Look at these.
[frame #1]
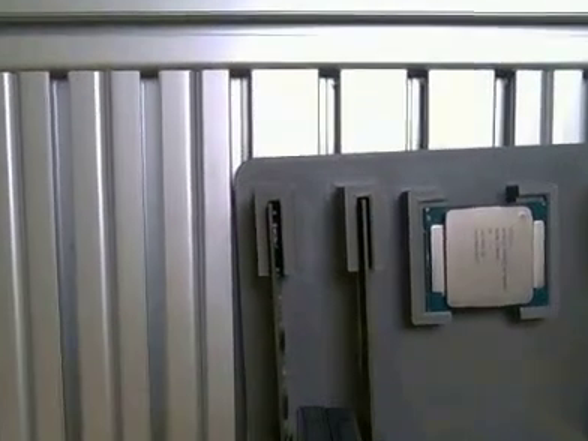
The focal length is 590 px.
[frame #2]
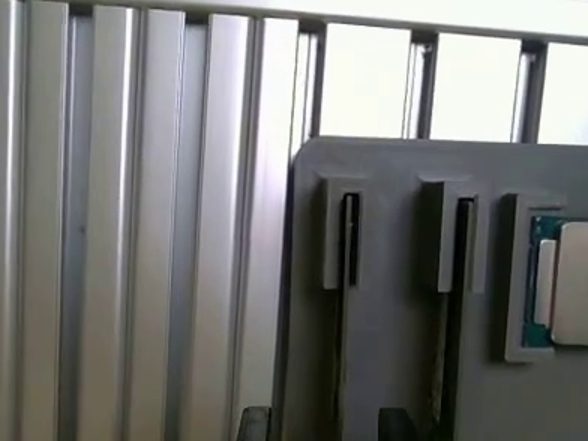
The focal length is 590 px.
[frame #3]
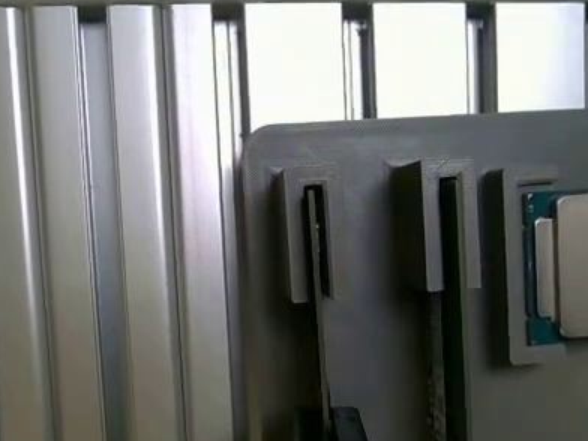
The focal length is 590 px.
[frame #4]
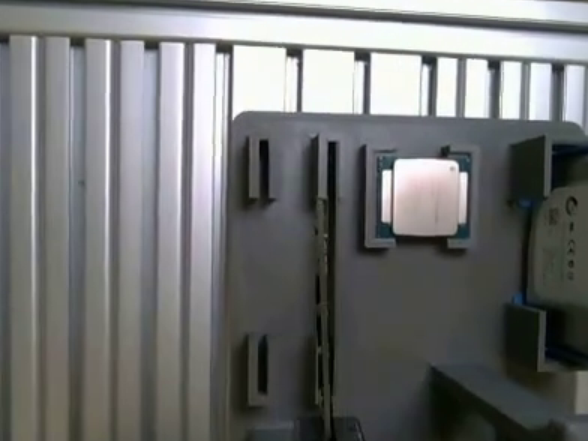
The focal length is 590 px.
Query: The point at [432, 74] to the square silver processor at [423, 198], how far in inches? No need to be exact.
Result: 3 in
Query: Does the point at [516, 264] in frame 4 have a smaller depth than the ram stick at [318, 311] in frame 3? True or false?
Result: False
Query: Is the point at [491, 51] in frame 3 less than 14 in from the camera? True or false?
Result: True
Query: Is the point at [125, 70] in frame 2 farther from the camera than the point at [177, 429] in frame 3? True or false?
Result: True
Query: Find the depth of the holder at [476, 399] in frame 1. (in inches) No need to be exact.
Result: 10 in
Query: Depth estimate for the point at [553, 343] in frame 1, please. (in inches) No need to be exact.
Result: 11 in
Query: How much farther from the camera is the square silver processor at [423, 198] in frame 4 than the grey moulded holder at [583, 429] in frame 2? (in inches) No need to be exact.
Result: 4 in
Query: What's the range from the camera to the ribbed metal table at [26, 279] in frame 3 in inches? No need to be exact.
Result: 7 in
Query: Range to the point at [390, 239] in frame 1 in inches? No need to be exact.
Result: 10 in
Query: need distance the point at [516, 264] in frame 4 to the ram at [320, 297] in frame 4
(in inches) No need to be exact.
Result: 5 in
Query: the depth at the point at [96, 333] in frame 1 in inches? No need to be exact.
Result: 10 in
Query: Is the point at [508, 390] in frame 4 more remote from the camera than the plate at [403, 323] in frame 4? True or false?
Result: False
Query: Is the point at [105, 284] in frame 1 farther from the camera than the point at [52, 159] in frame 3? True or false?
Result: True
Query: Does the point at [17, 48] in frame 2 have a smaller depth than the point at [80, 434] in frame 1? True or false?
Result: True
